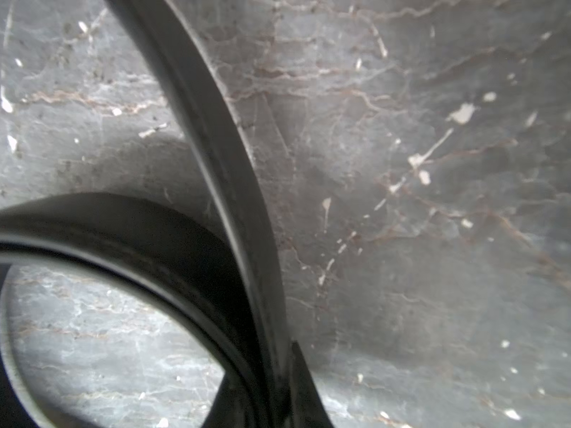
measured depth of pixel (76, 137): 8.0 cm
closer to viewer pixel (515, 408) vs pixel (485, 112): pixel (485, 112)
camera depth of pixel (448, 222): 8.4 cm
